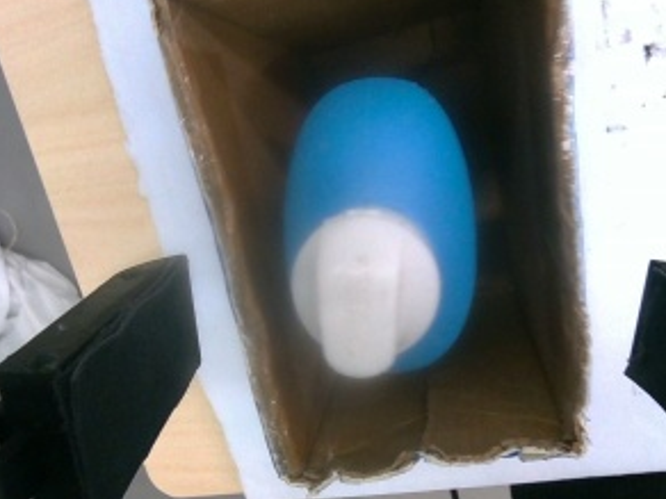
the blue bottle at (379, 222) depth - 10.4 centimetres.
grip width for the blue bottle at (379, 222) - 4.9 centimetres.
